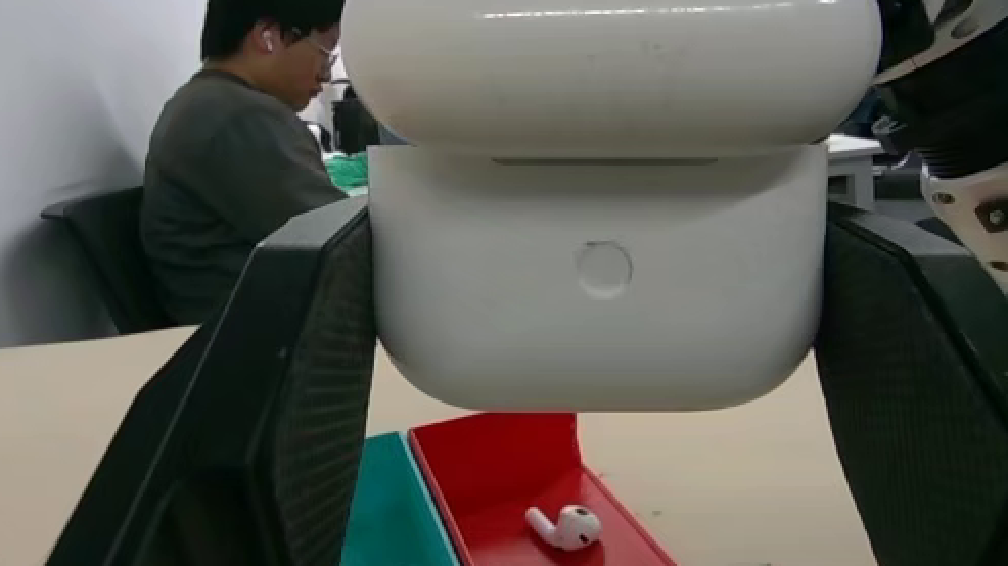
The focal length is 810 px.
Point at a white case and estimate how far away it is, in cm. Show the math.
Position in the image: (600, 172)
Edge pixels: (375, 280), (821, 278)
Size in pixels = √((821 - 375)² + (280 - 278)²) = 446 px
Actual size ≈ 4.9 cm
Depth = focal length × actual size / size in pixels = 810 × 4.9 / 446 = 8.9 cm
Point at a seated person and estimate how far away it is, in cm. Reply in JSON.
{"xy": [242, 172], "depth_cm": 93.2}
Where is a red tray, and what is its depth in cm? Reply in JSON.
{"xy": [559, 526], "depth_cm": 29.3}
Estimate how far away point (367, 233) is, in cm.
9.1
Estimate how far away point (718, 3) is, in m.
0.074
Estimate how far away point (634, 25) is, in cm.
7.4
